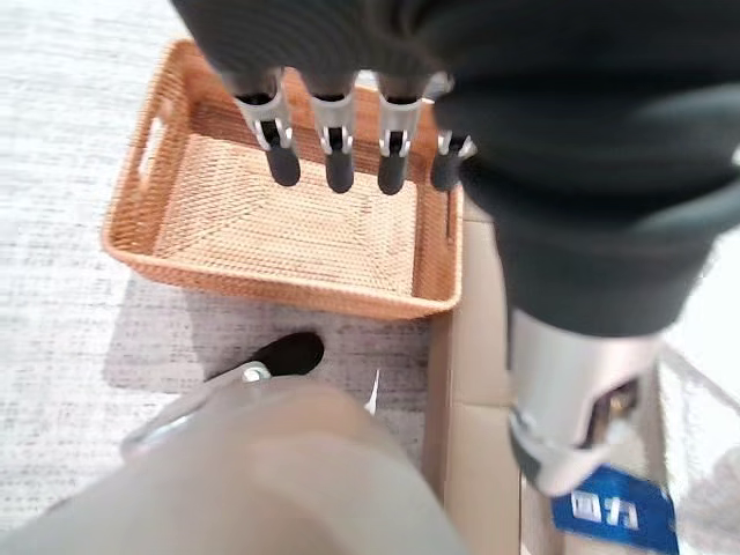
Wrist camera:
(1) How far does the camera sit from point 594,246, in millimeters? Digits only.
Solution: 56
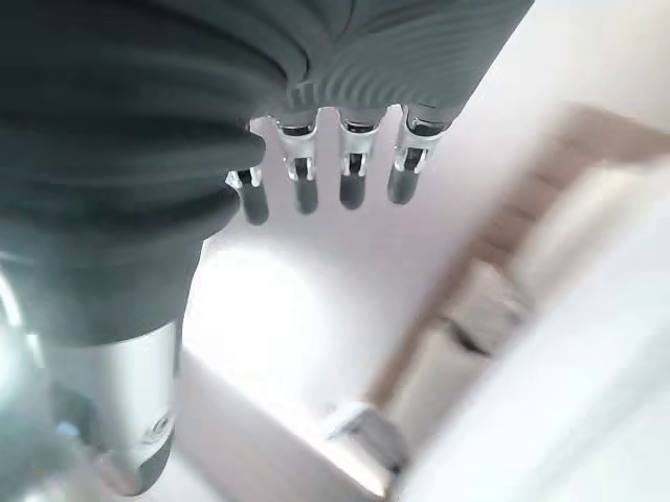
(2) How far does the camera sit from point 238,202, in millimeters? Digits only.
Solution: 78
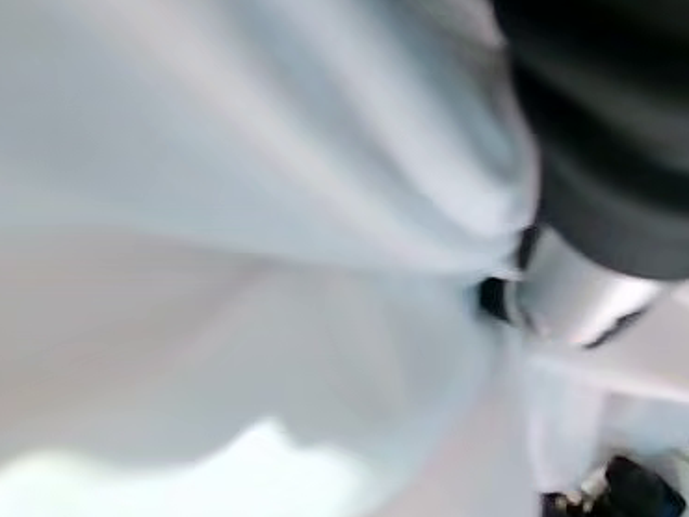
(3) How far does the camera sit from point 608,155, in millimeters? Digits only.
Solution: 62
